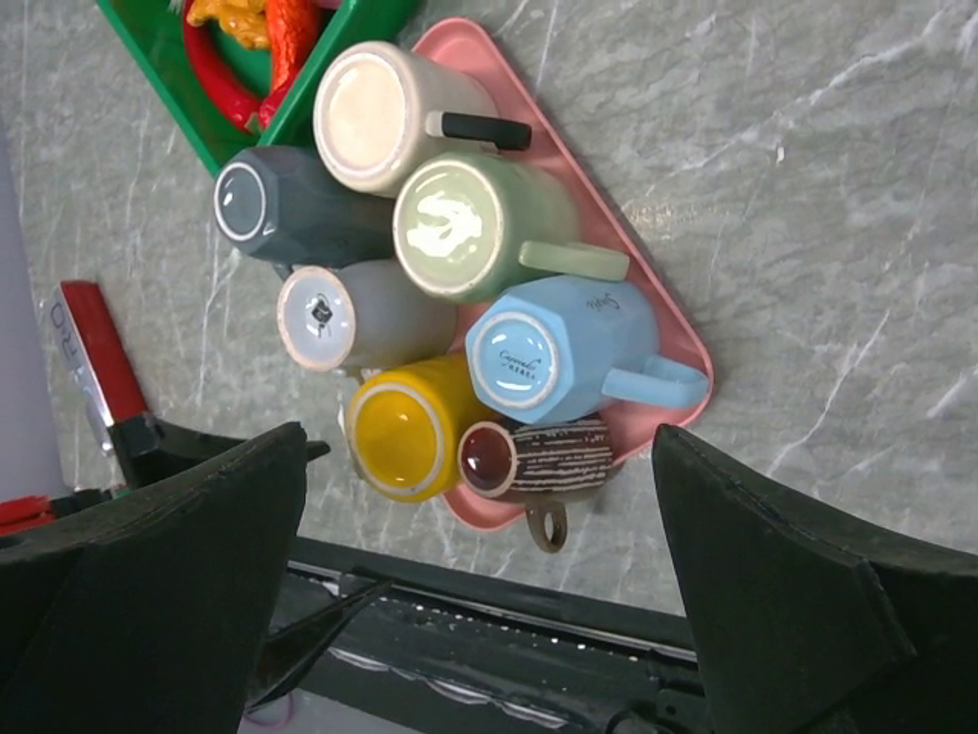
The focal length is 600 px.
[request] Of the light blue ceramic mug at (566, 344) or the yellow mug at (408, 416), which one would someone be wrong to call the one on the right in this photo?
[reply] the yellow mug
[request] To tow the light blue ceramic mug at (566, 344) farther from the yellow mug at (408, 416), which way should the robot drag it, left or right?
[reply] right
